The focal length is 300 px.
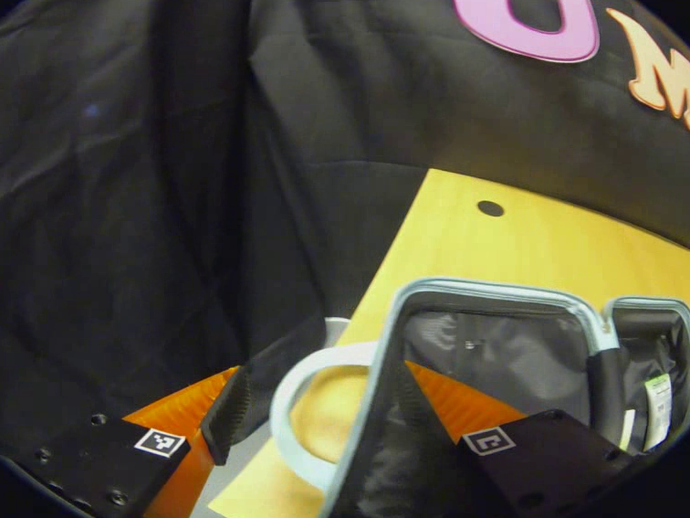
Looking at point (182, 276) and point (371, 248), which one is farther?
point (371, 248)

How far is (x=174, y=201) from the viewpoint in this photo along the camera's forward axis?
15.29 inches

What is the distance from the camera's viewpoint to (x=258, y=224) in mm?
616

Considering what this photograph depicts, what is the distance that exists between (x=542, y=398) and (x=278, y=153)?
660 millimetres

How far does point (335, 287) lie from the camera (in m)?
0.89

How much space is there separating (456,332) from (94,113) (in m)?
0.50

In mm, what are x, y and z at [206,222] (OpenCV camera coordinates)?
(-243, -72, 469)

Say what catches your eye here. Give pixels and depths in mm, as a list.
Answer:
- suitcase (412, 293): 247 mm

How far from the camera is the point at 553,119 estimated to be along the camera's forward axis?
1.260 ft

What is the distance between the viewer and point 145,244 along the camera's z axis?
356mm

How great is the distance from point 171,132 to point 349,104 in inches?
14.29

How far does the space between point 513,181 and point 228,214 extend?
0.59 meters

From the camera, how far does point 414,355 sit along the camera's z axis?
0.24 meters

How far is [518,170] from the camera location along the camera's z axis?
50.4 centimetres

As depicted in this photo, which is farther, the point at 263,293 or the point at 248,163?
the point at 263,293

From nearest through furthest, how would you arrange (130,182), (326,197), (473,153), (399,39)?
(130,182) → (399,39) → (473,153) → (326,197)

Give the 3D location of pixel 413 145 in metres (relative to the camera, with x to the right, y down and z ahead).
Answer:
(0.150, -0.270, 0.565)

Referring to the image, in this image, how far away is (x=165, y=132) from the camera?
333mm
